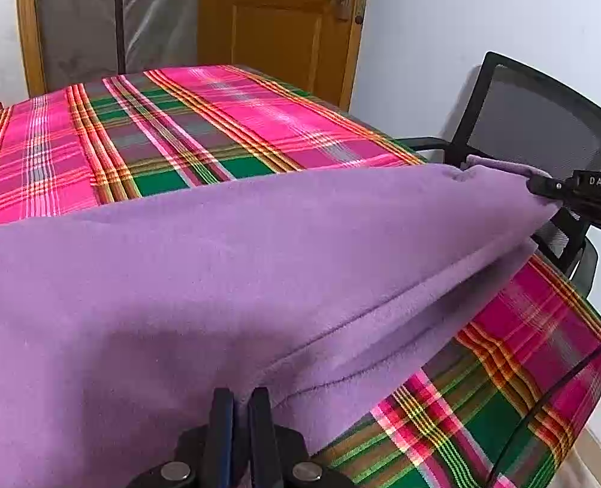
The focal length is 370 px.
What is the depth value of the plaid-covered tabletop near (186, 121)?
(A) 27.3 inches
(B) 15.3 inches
B
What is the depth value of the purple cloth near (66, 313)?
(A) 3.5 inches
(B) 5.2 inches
B
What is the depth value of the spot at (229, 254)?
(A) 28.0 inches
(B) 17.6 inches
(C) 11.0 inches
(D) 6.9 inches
D
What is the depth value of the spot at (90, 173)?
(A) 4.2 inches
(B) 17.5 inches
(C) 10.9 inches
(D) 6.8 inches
C
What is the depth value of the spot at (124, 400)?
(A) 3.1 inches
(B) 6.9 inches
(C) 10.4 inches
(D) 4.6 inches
D
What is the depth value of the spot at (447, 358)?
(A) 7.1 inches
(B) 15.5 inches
A
